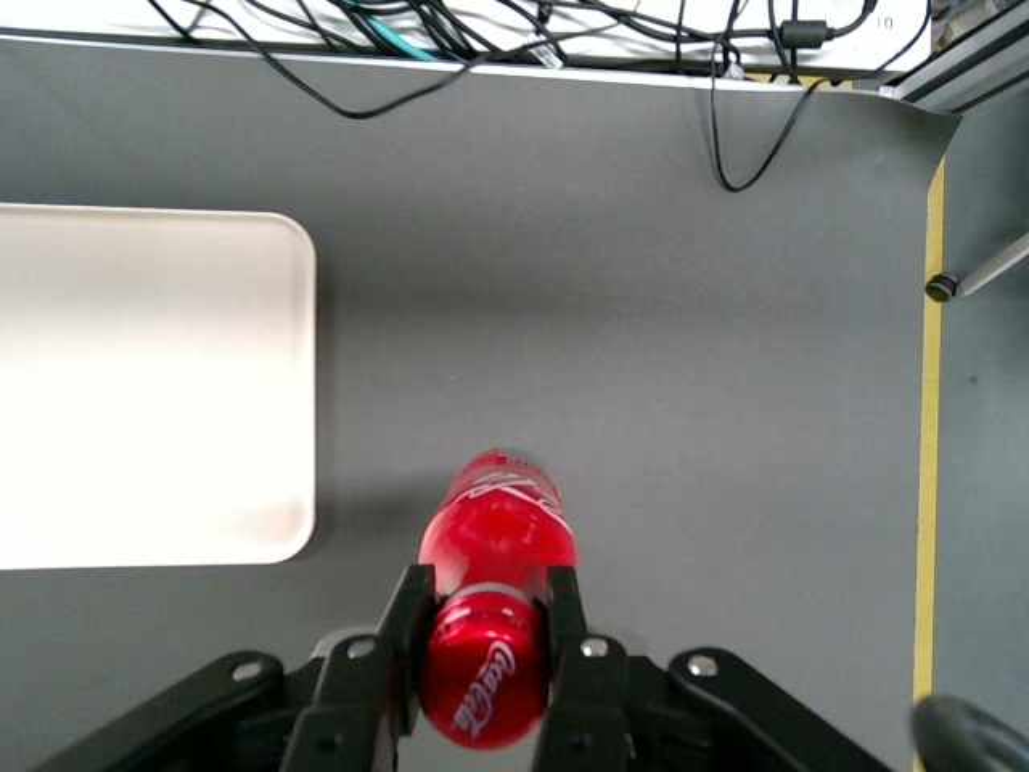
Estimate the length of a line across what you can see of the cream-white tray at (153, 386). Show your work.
Physical span ≈ 26.8 cm
Opposite edges: (158, 209), (158, 565)
Span in the image = 565 − 209 = 356 px
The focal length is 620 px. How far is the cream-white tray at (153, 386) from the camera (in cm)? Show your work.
Distance from the camera = focal length × physical span / span in the image = 620 × 26.8 / 356 = 46.7 cm
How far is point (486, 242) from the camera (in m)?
0.491
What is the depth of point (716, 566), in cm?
51.4
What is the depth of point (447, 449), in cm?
48.8
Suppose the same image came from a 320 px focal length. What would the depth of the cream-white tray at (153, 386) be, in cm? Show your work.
Distance from the camera = focal length × physical span / span in the image = 320 × 26.8 / 356 = 24.1 cm
